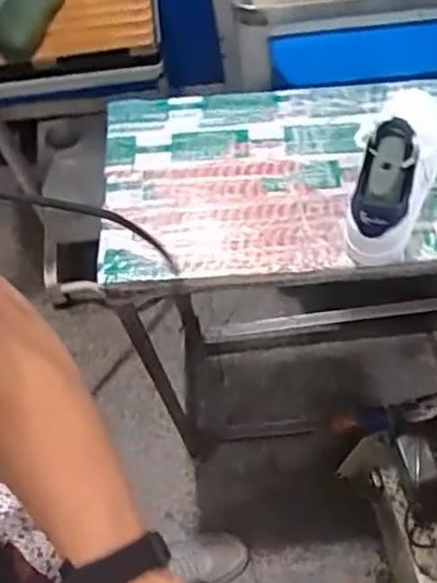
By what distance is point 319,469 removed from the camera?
133.5 cm

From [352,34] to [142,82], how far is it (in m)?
0.39

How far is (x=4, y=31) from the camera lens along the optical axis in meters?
1.12

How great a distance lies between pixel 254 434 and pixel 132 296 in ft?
2.07

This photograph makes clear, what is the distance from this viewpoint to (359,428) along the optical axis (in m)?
1.31

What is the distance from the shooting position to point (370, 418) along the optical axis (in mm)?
1314

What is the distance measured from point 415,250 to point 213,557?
77.3cm

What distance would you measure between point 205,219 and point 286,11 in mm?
349

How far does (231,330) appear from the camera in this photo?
153.6 cm

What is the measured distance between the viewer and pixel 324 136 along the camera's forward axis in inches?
36.61

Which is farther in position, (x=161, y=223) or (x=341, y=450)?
(x=341, y=450)

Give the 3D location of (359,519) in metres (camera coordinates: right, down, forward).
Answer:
(0.290, 0.469, 1.272)

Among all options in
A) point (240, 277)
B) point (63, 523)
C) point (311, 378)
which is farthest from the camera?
point (311, 378)

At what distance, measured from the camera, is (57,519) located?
1.260ft

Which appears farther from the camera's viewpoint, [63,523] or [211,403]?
[211,403]

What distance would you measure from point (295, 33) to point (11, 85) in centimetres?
50.9

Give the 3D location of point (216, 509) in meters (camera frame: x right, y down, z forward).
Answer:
(-0.003, 0.468, 1.362)

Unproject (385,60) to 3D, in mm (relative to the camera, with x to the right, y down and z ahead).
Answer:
(278, -379, 1089)

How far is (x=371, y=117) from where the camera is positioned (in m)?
0.94

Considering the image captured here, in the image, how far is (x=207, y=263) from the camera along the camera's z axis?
85.0 cm

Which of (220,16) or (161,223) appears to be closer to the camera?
(161,223)

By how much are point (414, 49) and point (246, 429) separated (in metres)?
0.80

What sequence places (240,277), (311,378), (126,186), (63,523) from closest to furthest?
(63,523), (240,277), (126,186), (311,378)
